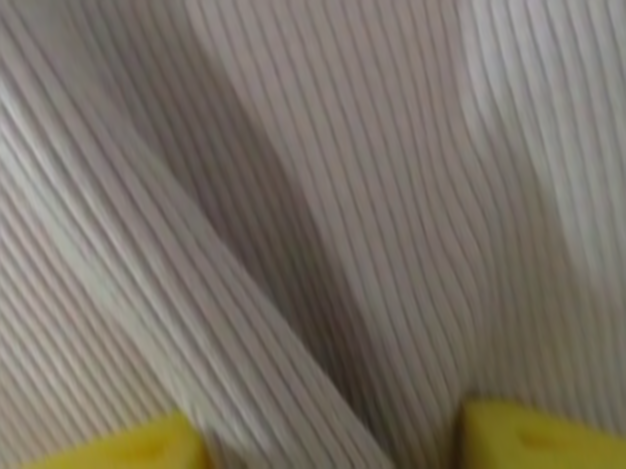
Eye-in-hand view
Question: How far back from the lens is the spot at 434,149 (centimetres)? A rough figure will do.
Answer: Approx. 8 cm.

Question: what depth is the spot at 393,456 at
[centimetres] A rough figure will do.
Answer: Approx. 9 cm.

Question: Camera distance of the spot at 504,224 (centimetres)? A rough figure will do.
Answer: Approx. 8 cm.

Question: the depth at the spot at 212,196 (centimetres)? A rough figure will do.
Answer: Approx. 8 cm.

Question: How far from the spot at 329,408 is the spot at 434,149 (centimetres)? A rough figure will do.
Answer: Approx. 3 cm.

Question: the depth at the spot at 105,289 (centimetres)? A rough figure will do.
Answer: Approx. 8 cm.

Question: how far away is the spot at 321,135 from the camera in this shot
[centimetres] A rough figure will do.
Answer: Approx. 8 cm.

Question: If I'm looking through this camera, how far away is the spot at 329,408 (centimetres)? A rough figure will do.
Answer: Approx. 8 cm.

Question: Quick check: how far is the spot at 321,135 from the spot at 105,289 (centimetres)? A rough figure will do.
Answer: Approx. 3 cm.

